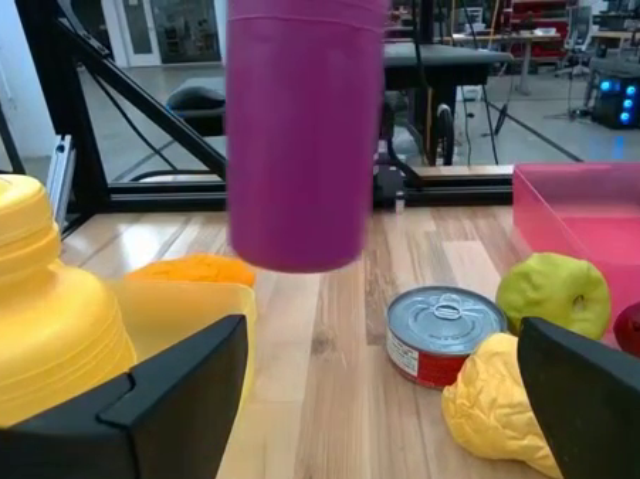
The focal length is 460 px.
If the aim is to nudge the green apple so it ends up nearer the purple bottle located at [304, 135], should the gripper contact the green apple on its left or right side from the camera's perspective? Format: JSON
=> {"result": "right"}
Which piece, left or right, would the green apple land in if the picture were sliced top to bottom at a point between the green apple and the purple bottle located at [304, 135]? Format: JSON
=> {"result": "right"}
